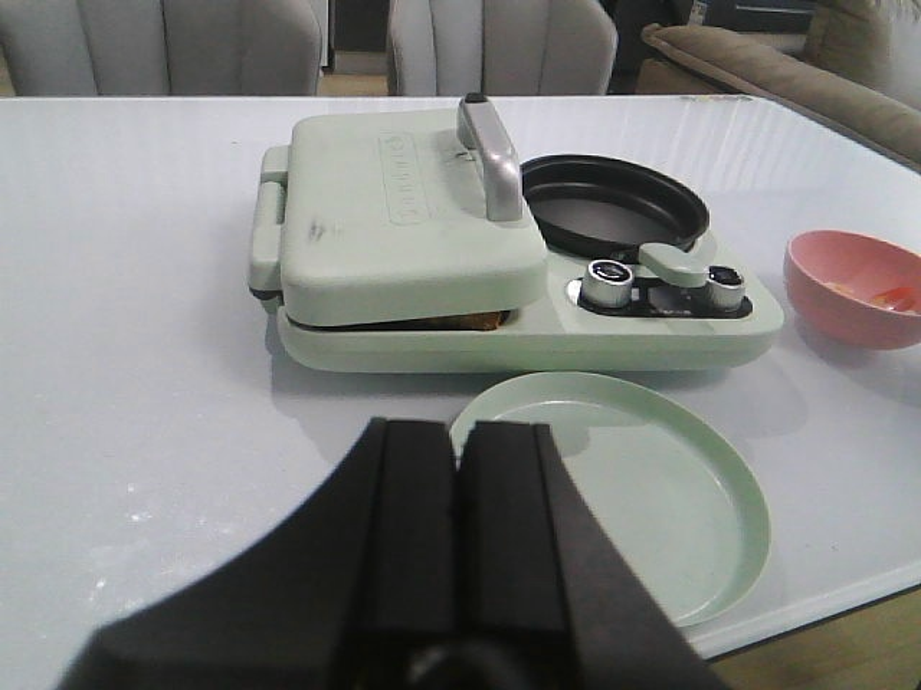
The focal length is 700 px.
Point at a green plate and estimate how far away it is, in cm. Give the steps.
Position in the image: (649, 488)
Endpoints: (508, 380), (758, 577)
Apparent size = √((758 - 508)² + (577 - 380)²) = 318 px
Physical size ≈ 17.5 cm
Distance = focal length × physical size / apparent size = 700 × 17.5 / 318 = 38.5 cm
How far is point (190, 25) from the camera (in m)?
1.197
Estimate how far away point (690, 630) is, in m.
0.348
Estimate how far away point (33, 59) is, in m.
1.061
